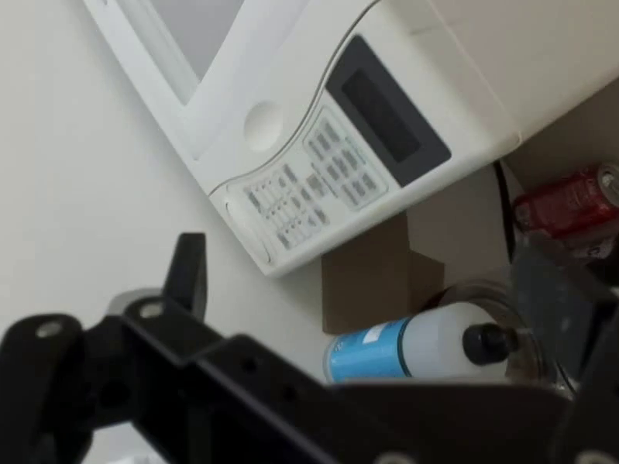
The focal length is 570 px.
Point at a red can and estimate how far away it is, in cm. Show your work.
Location: (563, 205)
Opposite edges: (565, 176), (582, 229)
Apparent span = √((582 - 565)² + (229 - 176)²) = 56 px
Physical span ≈ 5.9 cm
Depth = focal length · physical span / apparent span = 570 · 5.9 / 56 = 60.1 cm
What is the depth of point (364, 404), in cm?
8.8
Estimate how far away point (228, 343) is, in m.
0.096
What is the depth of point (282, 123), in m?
0.393
